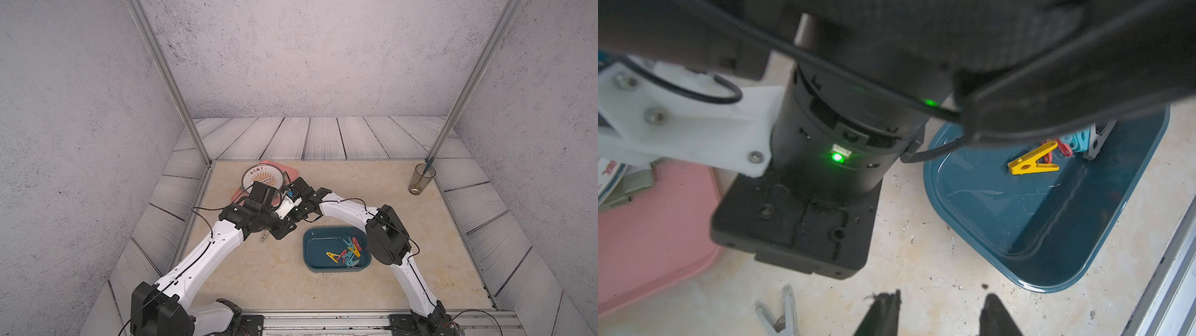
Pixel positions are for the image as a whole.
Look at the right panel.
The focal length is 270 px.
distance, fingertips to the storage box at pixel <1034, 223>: 8.6 inches
